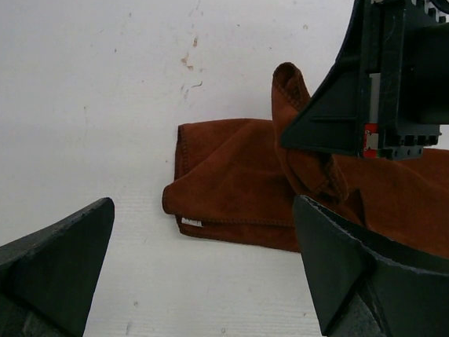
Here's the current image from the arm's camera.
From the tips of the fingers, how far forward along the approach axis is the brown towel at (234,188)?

12 cm in the pointing direction.

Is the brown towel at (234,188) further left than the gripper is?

nope

